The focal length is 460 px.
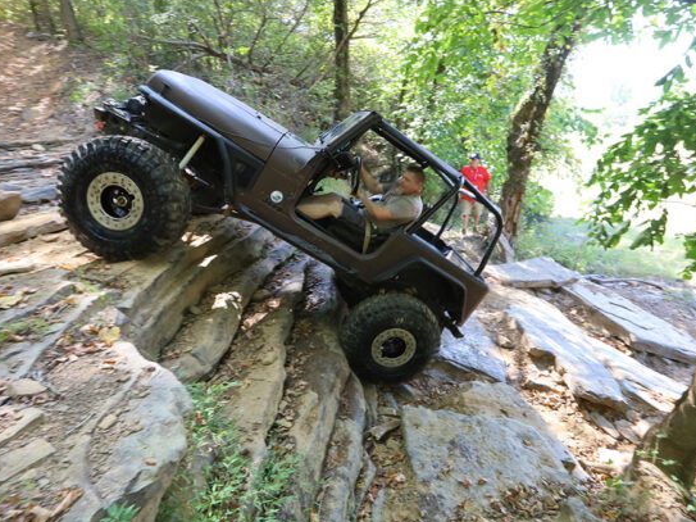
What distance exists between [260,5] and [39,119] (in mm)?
4193

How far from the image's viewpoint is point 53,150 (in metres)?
6.65

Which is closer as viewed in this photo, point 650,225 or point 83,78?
point 650,225

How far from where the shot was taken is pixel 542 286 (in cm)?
775

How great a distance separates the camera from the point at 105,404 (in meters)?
2.16

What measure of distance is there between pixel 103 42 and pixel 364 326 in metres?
9.45

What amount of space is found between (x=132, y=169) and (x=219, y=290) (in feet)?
4.26

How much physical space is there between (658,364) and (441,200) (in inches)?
200

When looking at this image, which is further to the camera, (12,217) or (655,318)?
(655,318)

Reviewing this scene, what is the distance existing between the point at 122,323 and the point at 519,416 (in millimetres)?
3507

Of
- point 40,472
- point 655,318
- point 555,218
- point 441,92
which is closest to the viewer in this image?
point 40,472

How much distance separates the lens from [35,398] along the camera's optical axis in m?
2.12

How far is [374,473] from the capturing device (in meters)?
3.39

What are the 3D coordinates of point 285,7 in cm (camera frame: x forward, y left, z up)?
(916, 122, 497)

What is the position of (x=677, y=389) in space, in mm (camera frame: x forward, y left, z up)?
(5536, -4049, -1575)

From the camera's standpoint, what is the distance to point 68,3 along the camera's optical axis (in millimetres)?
10056

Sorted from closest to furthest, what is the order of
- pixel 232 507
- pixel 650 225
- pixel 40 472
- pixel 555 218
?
pixel 40 472
pixel 232 507
pixel 650 225
pixel 555 218

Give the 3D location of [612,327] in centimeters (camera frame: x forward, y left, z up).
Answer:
(694, -404, -102)

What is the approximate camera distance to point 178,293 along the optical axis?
3583 millimetres

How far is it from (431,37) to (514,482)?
4.28 metres

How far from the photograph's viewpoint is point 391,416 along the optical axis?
404cm

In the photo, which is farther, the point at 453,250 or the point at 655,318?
the point at 655,318

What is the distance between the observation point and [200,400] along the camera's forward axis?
291 cm
